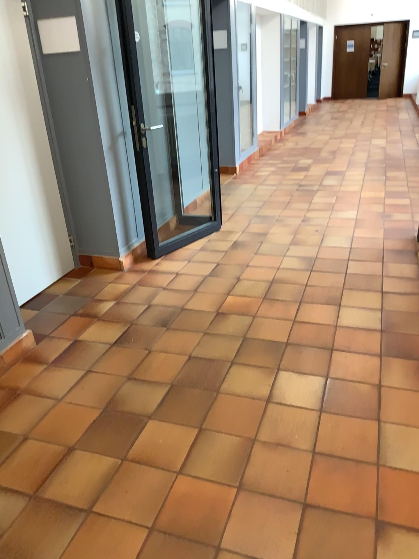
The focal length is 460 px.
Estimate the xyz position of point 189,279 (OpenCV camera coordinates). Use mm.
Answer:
(-143, 47, 3539)

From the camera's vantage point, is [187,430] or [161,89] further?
[161,89]

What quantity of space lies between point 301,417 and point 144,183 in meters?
2.26

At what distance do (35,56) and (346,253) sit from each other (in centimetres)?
275

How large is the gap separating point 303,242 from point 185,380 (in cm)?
210

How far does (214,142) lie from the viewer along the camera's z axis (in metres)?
4.35

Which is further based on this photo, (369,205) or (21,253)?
(369,205)

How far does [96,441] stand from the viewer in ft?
6.68

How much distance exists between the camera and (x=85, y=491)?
1794 mm

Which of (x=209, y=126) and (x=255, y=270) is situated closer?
(x=255, y=270)

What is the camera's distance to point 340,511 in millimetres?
1662

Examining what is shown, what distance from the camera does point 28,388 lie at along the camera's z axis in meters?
2.41

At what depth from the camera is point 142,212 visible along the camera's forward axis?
3725 mm

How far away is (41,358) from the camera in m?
2.66

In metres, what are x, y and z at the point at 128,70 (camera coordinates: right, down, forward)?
(-0.61, -1.55, 3.54)

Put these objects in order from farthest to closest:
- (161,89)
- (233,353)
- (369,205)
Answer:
1. (369,205)
2. (161,89)
3. (233,353)

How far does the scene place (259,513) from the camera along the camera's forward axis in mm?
1670

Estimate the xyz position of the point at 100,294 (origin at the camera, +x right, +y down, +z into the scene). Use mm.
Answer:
(-787, 155, 3373)

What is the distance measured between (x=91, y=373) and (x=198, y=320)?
0.77 meters

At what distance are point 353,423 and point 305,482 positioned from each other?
0.40 metres

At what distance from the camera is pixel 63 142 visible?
340 centimetres

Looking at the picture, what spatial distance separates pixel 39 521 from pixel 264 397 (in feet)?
3.58

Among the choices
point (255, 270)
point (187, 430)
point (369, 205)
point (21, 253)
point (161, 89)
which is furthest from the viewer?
point (369, 205)
